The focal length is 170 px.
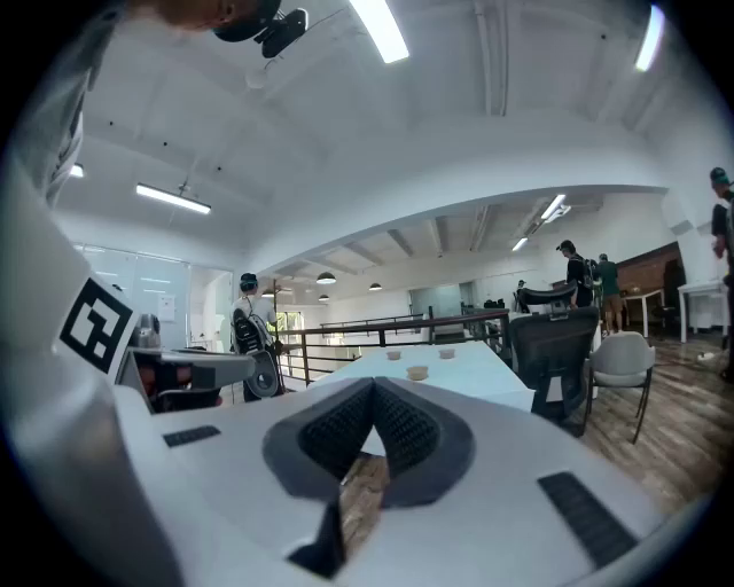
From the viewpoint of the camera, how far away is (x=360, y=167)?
2.215 metres

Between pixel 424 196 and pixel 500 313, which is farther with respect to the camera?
pixel 424 196

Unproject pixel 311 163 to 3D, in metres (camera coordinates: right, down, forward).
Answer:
(-1.096, -2.255, 2.543)

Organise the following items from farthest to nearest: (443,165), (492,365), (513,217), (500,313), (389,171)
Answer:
1. (513,217)
2. (389,171)
3. (443,165)
4. (500,313)
5. (492,365)

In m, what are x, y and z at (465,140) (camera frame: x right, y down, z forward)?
(1.141, -1.883, 1.593)

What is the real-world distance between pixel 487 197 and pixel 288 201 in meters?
3.255

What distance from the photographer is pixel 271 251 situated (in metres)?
2.951

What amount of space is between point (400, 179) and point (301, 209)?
69.72 inches

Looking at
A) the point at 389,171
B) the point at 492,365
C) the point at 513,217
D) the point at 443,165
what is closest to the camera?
the point at 492,365

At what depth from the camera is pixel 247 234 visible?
3.585m

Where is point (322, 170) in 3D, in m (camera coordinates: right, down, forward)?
(-0.869, -2.076, 2.549)

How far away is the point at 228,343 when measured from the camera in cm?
306.8

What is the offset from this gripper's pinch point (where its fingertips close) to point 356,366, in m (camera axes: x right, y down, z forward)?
(-0.113, 0.468, 1.028)

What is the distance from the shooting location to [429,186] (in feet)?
5.771

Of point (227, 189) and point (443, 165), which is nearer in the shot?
point (443, 165)

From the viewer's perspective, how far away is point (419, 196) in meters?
1.798

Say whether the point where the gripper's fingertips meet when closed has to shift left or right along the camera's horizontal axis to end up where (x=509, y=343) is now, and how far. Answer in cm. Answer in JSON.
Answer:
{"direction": "right", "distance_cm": 127.0}

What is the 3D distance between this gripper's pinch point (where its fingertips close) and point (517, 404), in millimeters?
729

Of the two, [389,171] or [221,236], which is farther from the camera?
[221,236]

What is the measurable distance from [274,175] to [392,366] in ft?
11.989

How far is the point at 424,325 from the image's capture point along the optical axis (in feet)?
5.590

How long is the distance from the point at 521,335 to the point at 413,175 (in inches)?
79.17

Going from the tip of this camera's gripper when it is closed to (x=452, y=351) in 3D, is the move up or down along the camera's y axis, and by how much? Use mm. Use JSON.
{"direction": "down", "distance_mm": 344}

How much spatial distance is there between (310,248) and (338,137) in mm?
1856

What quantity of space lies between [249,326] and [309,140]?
9.311ft

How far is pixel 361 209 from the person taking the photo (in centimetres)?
212.3

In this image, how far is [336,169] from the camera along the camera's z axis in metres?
2.413
